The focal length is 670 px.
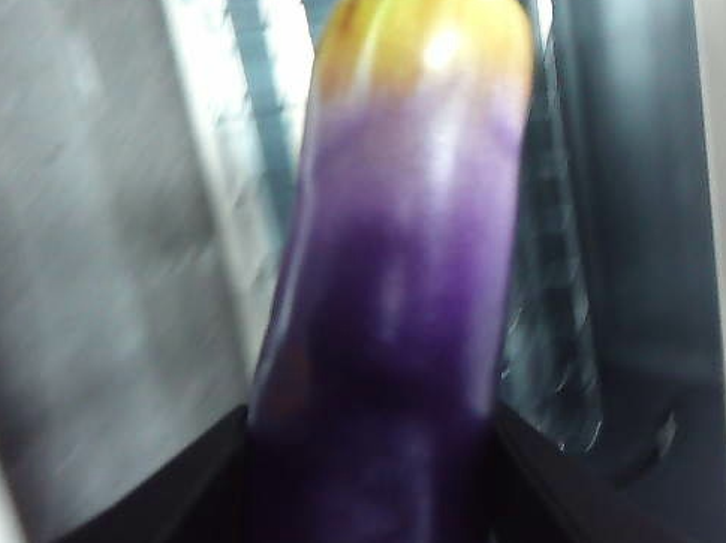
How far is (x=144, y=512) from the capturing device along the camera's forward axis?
0.277ft

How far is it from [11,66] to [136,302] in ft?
0.303

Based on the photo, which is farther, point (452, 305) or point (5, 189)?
point (5, 189)

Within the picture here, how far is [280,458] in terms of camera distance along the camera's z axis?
0.316 ft

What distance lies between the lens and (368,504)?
92mm

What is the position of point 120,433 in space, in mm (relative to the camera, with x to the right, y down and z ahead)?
(-91, 61, 257)

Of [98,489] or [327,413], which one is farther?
[98,489]

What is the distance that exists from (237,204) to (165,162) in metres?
0.035

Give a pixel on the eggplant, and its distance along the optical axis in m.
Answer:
(389,356), 0.093 m

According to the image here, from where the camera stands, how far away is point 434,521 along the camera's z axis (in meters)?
0.093

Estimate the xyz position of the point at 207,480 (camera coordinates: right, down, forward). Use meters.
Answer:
(-0.021, 0.029, 0.093)

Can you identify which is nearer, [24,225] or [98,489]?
[24,225]

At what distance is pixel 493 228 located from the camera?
0.100 meters

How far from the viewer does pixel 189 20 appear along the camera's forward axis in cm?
26.3

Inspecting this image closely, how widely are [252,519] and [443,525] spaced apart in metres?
0.029

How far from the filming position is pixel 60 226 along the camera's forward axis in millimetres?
238

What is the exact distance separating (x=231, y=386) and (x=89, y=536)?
21.1 cm

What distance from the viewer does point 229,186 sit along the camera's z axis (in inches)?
11.07
